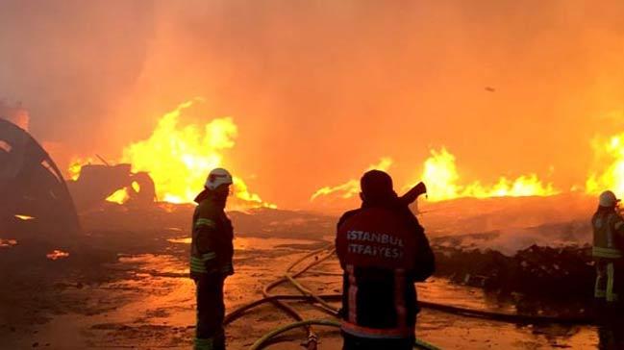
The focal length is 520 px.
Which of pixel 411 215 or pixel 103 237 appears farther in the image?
pixel 103 237

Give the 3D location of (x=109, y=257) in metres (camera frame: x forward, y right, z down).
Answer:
(18.50, -7.28, 2.95)

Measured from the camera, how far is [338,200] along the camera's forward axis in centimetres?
6300

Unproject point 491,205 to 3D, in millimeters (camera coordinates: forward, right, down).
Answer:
(46562, 16230, 2734)

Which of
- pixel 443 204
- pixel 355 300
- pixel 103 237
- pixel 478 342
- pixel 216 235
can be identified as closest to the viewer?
pixel 355 300

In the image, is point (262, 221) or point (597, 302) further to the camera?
point (262, 221)

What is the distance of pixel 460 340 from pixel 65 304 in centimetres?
759

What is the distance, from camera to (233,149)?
60.6 metres

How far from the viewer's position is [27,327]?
8.32 meters

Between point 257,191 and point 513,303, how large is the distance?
5306 cm

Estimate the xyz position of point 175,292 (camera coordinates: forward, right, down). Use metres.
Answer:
(11.61, -3.07, 2.65)

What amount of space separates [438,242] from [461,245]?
1.95 metres

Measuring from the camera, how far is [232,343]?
7.33m

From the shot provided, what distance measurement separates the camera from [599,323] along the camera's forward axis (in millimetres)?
8469

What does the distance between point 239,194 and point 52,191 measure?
29578 mm

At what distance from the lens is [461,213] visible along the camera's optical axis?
4622 cm

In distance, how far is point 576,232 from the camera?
15117 mm

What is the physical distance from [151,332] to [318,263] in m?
9.31

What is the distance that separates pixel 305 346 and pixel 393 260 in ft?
13.3

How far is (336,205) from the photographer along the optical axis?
2466 inches

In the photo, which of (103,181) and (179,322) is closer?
(179,322)

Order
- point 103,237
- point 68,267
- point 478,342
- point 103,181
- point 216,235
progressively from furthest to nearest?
point 103,181 > point 103,237 > point 68,267 > point 478,342 > point 216,235

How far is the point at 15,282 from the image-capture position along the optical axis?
12812 mm
